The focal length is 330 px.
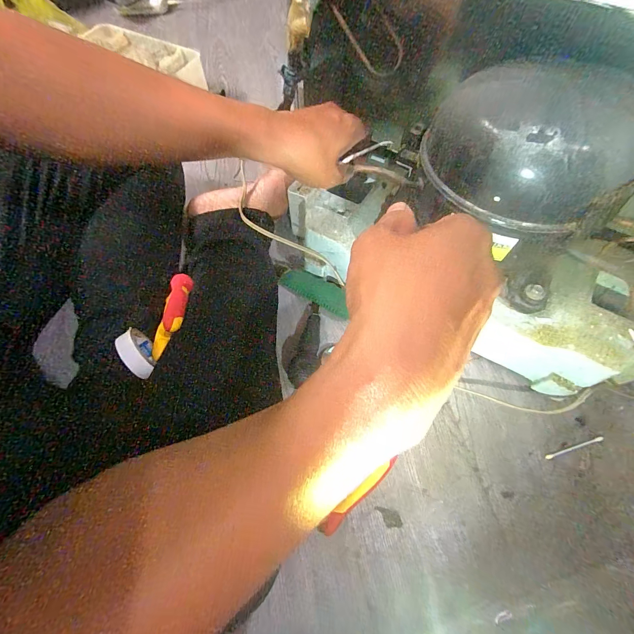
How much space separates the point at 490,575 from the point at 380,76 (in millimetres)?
477

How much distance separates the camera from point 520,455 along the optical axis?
1.232ft

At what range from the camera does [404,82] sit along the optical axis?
295 mm

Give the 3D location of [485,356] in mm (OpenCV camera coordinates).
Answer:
(208, 49, 406)

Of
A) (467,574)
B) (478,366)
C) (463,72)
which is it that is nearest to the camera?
(463,72)

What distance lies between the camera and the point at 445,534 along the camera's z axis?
335mm

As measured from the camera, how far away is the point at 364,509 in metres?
0.346

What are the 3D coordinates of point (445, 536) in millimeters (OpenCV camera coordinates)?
(130, 222, 333)

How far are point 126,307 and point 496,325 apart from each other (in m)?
0.417

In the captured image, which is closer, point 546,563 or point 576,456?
point 546,563

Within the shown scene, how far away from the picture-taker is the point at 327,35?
0.945 feet

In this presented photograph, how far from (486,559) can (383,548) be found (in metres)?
0.101

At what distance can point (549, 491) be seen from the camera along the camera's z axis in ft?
1.176

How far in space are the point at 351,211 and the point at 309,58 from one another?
160 millimetres

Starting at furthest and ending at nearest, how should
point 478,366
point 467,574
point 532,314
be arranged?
1. point 478,366
2. point 532,314
3. point 467,574

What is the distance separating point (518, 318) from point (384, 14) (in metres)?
0.308

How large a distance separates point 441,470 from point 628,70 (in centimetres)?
39.1

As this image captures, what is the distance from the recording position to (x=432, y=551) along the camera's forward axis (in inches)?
12.85

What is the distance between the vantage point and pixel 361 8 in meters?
0.262

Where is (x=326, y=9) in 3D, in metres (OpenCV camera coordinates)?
(0.008, -0.254, 0.272)

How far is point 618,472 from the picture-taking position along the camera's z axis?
0.356m

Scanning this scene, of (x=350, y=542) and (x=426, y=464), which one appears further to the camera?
(x=426, y=464)
